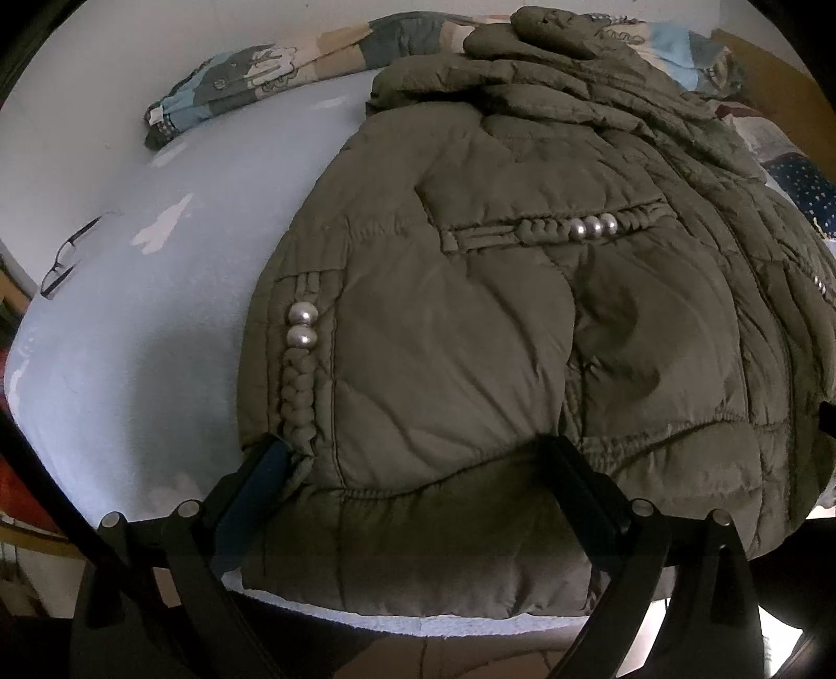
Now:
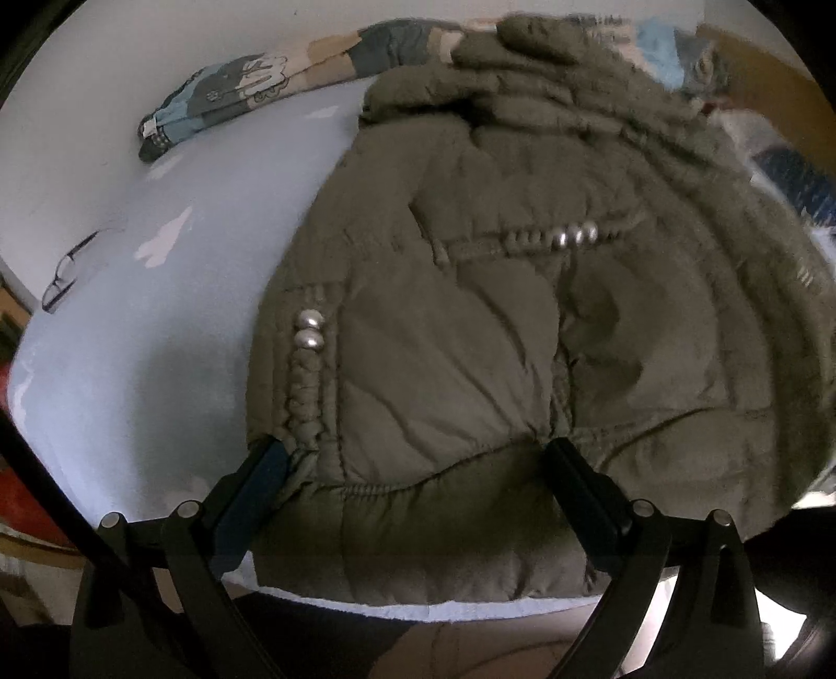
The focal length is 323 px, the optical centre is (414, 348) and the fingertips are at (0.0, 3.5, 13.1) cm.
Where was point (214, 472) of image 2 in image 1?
[204, 470]
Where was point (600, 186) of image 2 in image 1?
[619, 178]
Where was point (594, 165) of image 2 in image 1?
[611, 158]
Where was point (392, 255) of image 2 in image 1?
[395, 241]
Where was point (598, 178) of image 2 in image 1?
[616, 171]
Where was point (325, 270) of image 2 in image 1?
[322, 257]
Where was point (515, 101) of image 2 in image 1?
[530, 89]
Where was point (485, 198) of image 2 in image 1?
[498, 184]
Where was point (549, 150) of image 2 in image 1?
[564, 141]
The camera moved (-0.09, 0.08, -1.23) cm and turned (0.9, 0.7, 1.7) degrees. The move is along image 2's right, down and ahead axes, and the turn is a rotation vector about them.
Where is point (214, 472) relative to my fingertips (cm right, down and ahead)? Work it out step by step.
Match in image 1: (204, 470)
Lens distortion: too large to triangulate
Depth ≈ 13.8 cm
Right of the camera ≈ -10.6 cm
Down from the camera ≈ 6.6 cm
Offset = (right, down, depth) − fingertips = (-10.6, 6.6, 13.8) − (0.0, 3.5, 13.1) = (-10.6, 3.1, 0.7) cm
Would closing now pinch that exact spot? no
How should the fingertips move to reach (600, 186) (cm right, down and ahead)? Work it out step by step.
Match in image 1: (619, 178)
Lens distortion: too large to triangulate
Depth ≈ 15.2 cm
Right of the camera ≈ 11.2 cm
Down from the camera ≈ -9.8 cm
Offset = (right, down, depth) − fingertips = (11.2, -9.8, 15.2) − (0.0, 3.5, 13.1) = (11.2, -13.3, 2.1) cm
Would closing now pinch that exact spot? no
